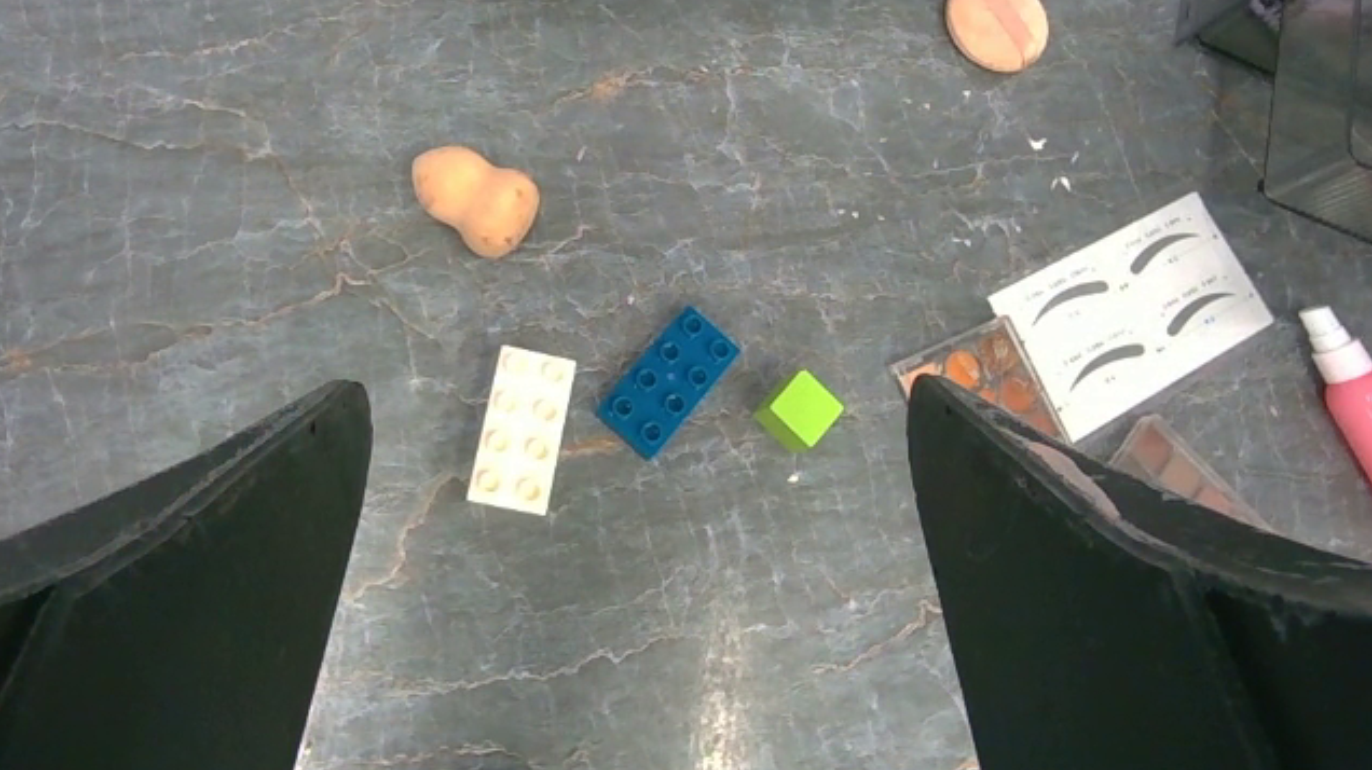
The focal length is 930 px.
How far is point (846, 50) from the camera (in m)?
0.48
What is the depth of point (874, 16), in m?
0.49
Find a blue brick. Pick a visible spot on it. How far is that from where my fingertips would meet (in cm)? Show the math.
Where the fingertips would meet: at (634, 400), depth ≈ 14.9 cm
Blue brick: at (687, 361), depth ≈ 40.6 cm
Ahead = object depth - fingertip depth = 40.6 - 14.9 = 25.7 cm
Right of the fingertips ≈ 2.0 cm
Down from the fingertips ≈ 1.5 cm
Total distance = sqrt(ahead^2 + right^2 + down^2) = sqrt(25.7^2 + 2.0^2 + 1.5^2) = 25.8 cm
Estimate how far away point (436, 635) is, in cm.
36.3
